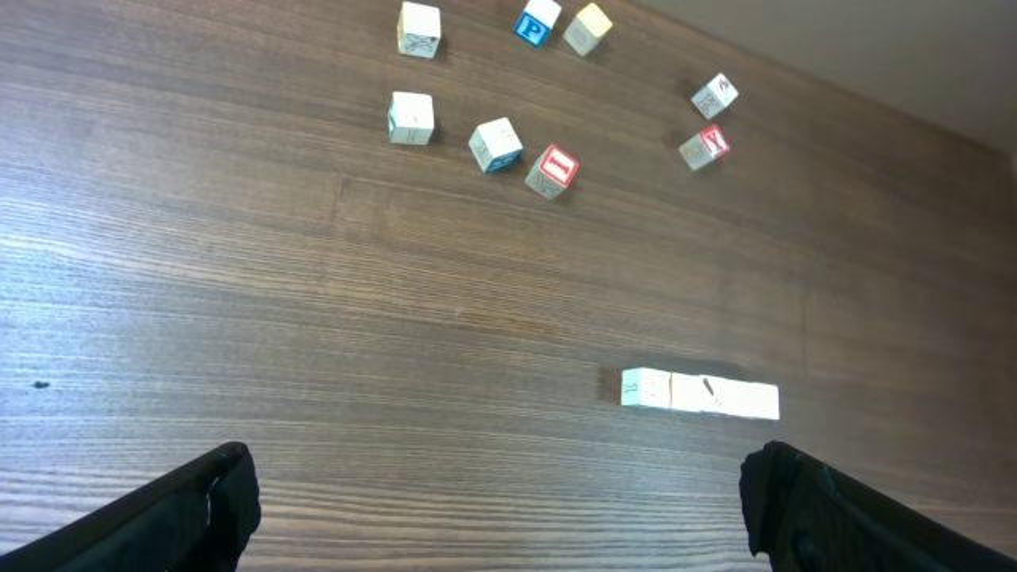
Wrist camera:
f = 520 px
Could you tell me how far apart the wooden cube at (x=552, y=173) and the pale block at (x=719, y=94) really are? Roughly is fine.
My estimate is 24cm.
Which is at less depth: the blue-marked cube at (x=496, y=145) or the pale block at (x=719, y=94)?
I'd say the blue-marked cube.
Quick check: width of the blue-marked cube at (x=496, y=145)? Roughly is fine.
About 4cm.
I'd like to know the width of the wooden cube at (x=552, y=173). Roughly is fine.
The wooden cube at (x=552, y=173): about 3cm.
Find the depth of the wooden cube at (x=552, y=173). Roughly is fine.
Its depth is about 44cm.
